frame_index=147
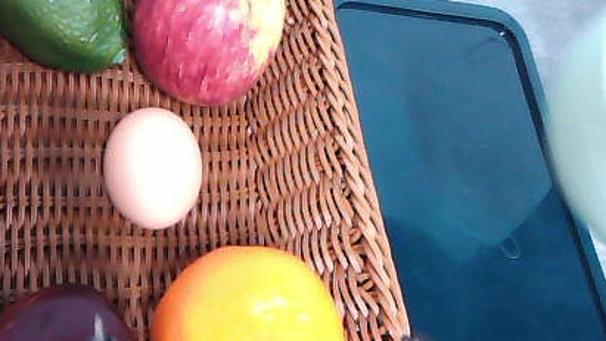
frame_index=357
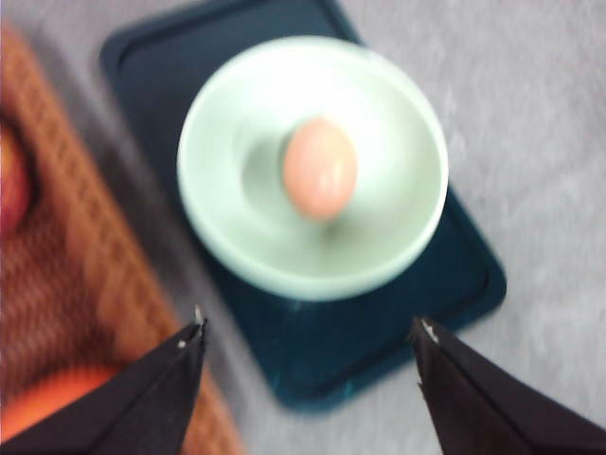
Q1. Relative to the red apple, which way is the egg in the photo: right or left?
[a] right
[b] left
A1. [a]

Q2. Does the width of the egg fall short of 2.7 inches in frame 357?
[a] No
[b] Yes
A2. [b]

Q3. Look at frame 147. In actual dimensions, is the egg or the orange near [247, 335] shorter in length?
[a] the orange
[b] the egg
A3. [b]

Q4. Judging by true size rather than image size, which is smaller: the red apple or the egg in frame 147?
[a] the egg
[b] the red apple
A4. [a]

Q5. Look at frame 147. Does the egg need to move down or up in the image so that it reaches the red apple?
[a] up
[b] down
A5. [a]

